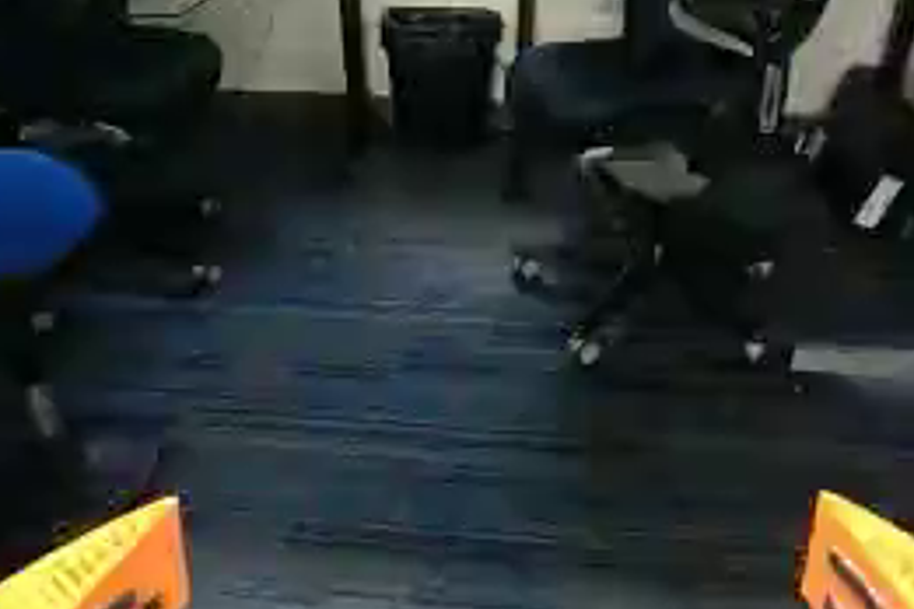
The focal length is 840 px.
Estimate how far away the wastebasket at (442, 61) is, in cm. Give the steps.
Physical size ~ 42.3 cm
Edges: (442, 8), (442, 145)
Apparent size = 145 - 8 = 137 px
Depth = focal length * physical size / apparent size = 840 * 42.3 / 137 = 259.4 cm
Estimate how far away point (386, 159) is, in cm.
268.4
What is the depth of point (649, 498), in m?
1.449
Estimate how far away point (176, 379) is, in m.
1.734
